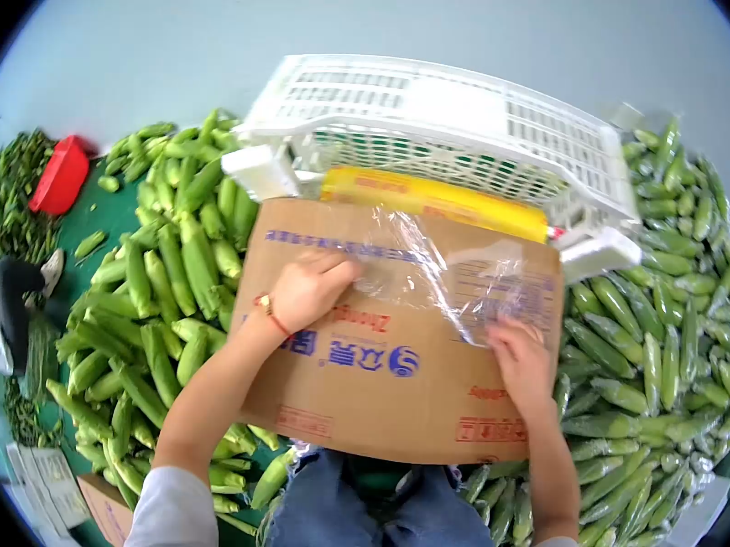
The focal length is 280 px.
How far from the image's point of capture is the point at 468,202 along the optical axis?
45.2cm

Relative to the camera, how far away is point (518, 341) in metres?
0.30

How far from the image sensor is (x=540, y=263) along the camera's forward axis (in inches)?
14.69

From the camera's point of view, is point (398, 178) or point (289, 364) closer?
point (289, 364)

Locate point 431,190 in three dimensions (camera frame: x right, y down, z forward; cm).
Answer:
(11.4, -14.4, 46.7)

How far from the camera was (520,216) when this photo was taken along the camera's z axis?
43.3cm

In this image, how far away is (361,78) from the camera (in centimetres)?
30.1

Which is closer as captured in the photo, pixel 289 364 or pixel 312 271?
pixel 312 271

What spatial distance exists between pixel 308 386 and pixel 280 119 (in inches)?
12.99

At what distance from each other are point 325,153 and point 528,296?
46.0cm

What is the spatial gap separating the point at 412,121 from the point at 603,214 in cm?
30.1

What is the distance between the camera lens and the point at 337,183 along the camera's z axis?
18.32 inches

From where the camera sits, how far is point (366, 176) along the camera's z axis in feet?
1.57

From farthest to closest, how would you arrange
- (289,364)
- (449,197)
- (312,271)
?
(449,197), (289,364), (312,271)

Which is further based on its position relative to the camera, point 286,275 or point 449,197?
point 449,197

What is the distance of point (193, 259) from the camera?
0.56 meters

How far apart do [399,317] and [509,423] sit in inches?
8.80

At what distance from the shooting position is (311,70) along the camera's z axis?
0.31 m

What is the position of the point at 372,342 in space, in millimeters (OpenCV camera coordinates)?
(9, 88, 352)

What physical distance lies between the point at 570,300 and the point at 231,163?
2.592ft

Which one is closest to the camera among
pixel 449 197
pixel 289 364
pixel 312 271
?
pixel 312 271

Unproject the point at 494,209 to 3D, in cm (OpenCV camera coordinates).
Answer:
(22.4, -11.2, 44.2)

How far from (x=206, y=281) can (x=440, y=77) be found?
58.9 centimetres
